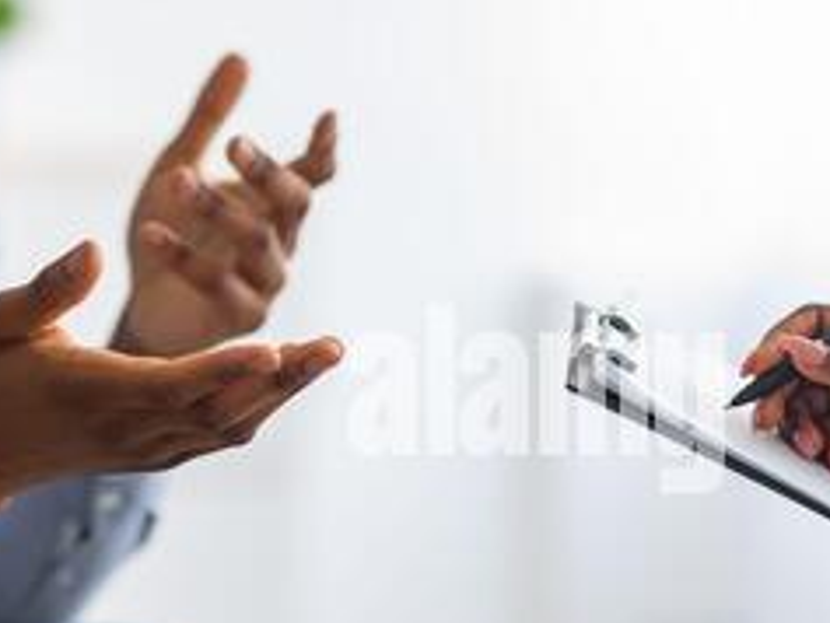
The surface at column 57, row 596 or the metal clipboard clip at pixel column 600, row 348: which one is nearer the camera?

metal clipboard clip at pixel column 600, row 348

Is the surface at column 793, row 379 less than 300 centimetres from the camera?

Yep

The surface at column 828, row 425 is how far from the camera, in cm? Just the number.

133.2

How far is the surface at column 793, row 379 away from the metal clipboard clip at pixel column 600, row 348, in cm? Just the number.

14.6

